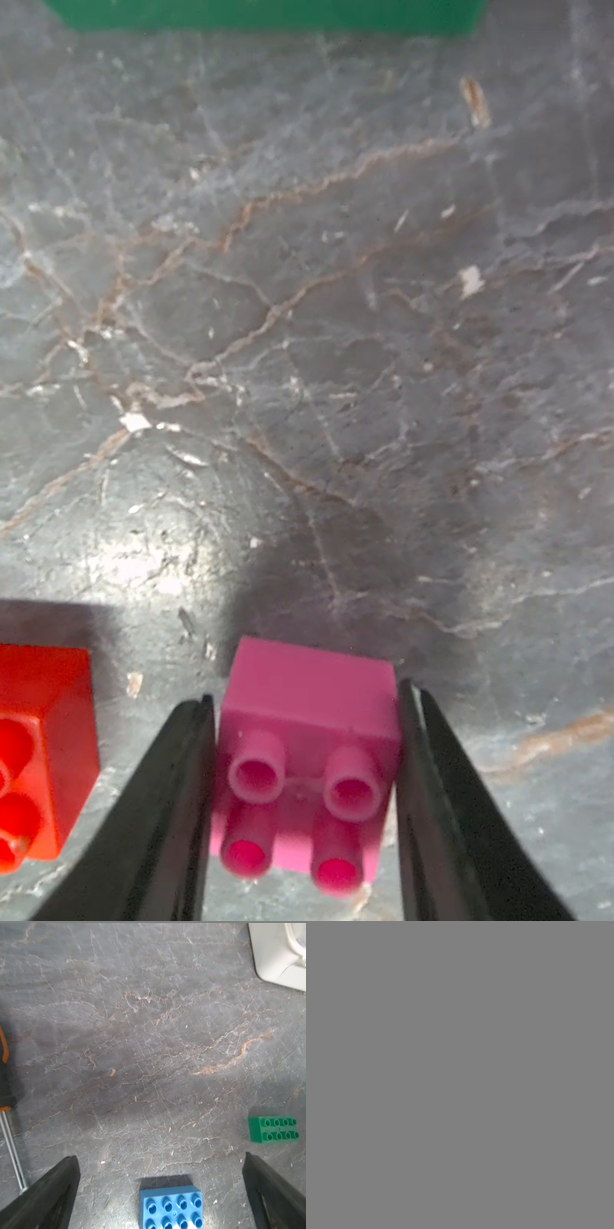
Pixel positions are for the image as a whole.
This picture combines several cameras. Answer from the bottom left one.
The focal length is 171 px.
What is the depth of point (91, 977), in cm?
21.9
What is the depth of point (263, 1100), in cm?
25.7
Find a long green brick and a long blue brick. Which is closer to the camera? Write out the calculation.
Long green brick: at (273, 1129), depth ≈ 22.6 cm
Long blue brick: at (172, 1208), depth ≈ 16.5 cm
Comparison: 16.5 < 22.6
Closer: long blue brick
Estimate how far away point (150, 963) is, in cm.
25.1
